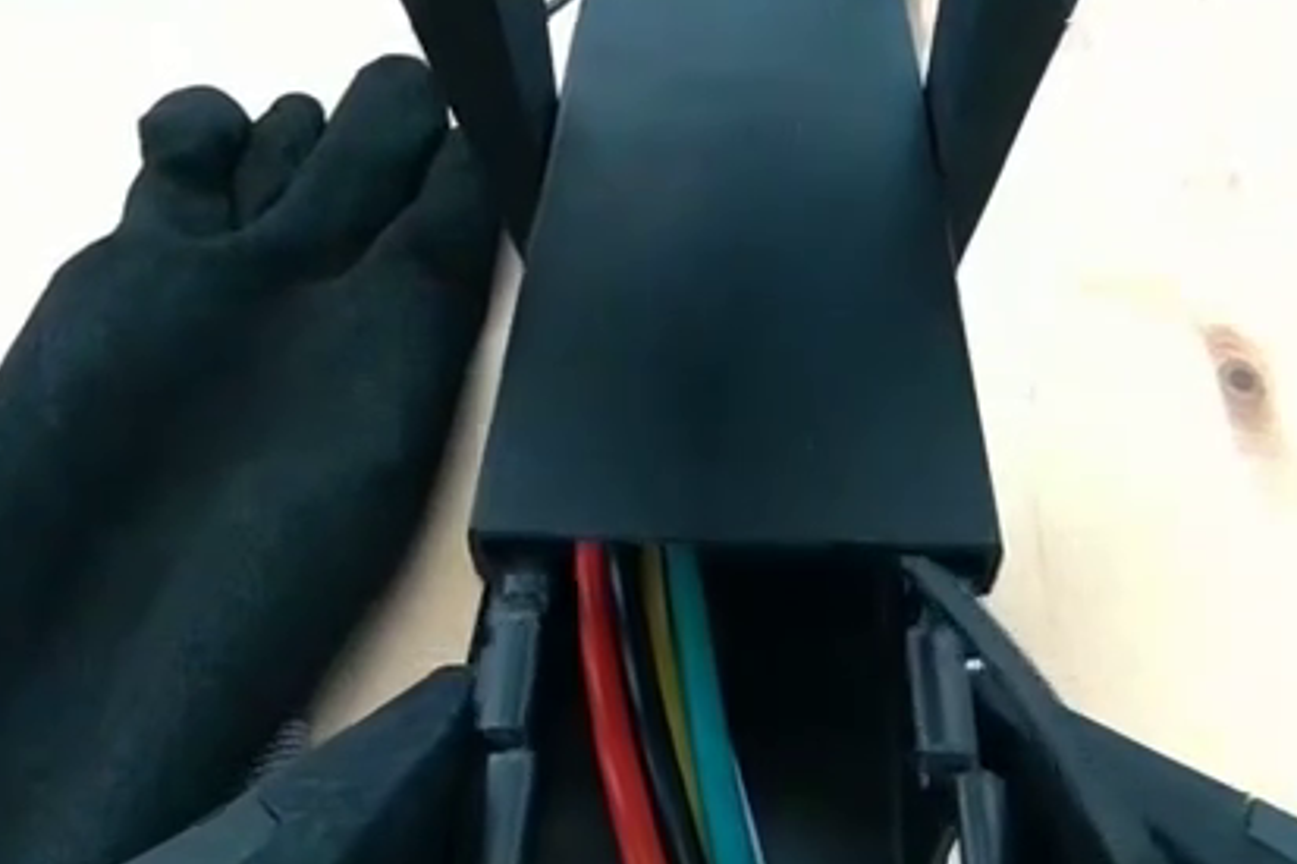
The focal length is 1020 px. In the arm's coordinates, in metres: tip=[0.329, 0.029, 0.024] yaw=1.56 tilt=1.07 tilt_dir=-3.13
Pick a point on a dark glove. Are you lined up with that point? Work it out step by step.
Dark glove: at (80, 617)
Going straight down, the gripper lands at: (730, 725)
Error right in the image: about -0.088 m
Error up in the image: about 0.028 m
Image right, in the arm's axes = (cos(yaw), sin(yaw)) = (cos(1.56), sin(1.56)) = (0.011, 1.000)
Image up, in the arm's axes = (-sin(yaw), cos(yaw)) = (-1.000, 0.011)
Move = error right * image right + error up * image up = -0.088 * (0.011, 1.000) + 0.028 * (-1.000, 0.011) = (-0.029, -0.088) m
New position = tip + move = (0.329, 0.029) + (-0.029, -0.088) = (0.300, -0.059) m
Distance to move = sqrt((-0.029)^2 + (-0.088)^2) = 0.093 m
Lined up (within 0.02 m)? 0.093 >= 0.02, so no
